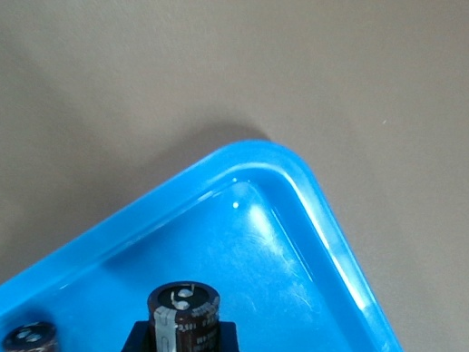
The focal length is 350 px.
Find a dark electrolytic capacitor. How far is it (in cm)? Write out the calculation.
Pixel: (183, 308)
Edge pixels: (151, 345), (218, 345)
Apparent span = 218 - 151 = 67 px
Actual span: about 2.7 cm
Distance = focal length * actual span / apparent span = 350 * 2.7 / 67 = 14.1 cm
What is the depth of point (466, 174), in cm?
21.4
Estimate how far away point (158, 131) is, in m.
0.194
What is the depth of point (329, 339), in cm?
23.5
